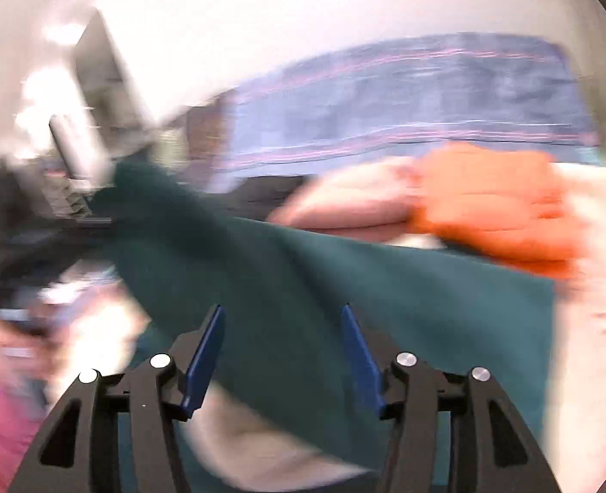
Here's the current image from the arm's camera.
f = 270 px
Give the 3D distance separating the surface at (340, 110) and the surface at (67, 159). (in meters) Round it. Answer in a sentence.
As the crow flies, the surface at (340, 110) to the surface at (67, 159) is 3.38 meters.
Q: distance between the surface at (275, 93) and the surface at (343, 95), in meters? Round it. Answer in a sentence.
Going straight from the surface at (275, 93) to the surface at (343, 95) covers 0.30 meters.
Which is at a greater distance from the camera, the surface at (340, 110) or the surface at (357, 237)? Answer in a sentence.
Comparing the surface at (357, 237) and the surface at (340, 110), the more distant object is the surface at (340, 110).
Check whether the distance from the camera to the surface at (172, 150) is below 1 meter.
no
Let me know the depth of the surface at (442, 55). (in meters) Round it. Answer in a sentence.
The range from the camera to the surface at (442, 55) is 0.66 meters.
